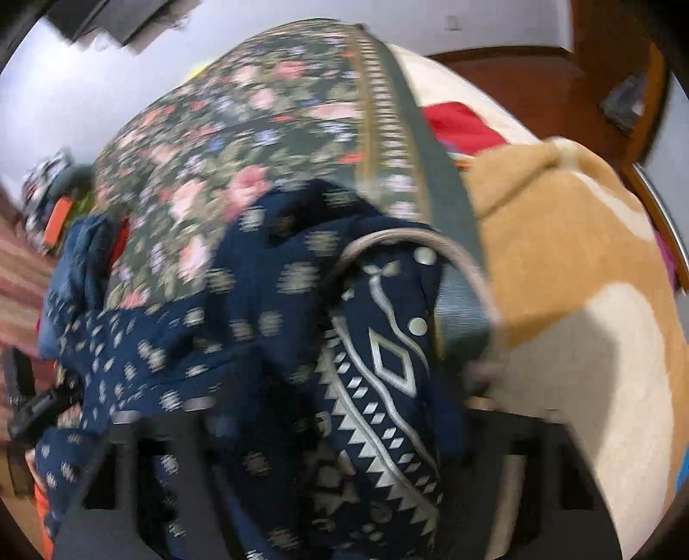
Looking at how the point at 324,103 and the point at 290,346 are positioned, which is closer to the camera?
the point at 290,346

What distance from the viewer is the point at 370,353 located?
9.4 centimetres

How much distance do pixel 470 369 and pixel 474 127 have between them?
0.215m

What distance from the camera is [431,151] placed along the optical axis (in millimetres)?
154

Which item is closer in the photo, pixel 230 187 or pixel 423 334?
pixel 423 334

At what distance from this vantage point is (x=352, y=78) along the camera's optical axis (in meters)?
0.267

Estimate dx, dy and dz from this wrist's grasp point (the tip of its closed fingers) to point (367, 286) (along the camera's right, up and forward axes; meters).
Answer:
(0.011, 0.035, -0.028)

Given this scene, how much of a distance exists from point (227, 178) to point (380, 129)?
0.138 m

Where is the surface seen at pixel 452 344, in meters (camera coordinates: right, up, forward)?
(0.048, -0.025, 0.101)

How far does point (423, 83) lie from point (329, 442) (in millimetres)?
344

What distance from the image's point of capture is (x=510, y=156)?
113 mm

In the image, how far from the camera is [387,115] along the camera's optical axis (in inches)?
8.62

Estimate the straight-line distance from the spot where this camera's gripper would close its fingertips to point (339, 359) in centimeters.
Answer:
3.5

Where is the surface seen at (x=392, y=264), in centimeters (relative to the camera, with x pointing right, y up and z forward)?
(2.2, 0.7, 10.1)

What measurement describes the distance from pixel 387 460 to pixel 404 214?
4.53 inches

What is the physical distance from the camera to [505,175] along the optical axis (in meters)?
0.113

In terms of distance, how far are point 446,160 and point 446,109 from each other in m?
0.120

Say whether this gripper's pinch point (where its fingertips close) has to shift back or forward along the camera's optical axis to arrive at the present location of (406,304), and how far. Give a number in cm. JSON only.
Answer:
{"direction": "back", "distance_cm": 3.1}

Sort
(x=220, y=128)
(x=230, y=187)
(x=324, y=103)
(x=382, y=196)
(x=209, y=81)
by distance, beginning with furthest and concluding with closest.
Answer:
(x=209, y=81) → (x=220, y=128) → (x=324, y=103) → (x=230, y=187) → (x=382, y=196)

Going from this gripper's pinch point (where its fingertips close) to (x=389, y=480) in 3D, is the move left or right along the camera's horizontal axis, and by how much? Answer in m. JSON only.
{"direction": "right", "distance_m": 0.018}

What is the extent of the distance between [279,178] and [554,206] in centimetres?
18.2

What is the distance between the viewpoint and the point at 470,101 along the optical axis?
8.26 inches

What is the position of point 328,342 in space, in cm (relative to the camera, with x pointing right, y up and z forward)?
(-0.3, -2.2, 9.9)

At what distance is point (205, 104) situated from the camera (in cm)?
32.3

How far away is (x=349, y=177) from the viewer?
16.2 centimetres

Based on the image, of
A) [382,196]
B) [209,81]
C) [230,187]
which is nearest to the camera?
[382,196]

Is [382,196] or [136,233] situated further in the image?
[136,233]
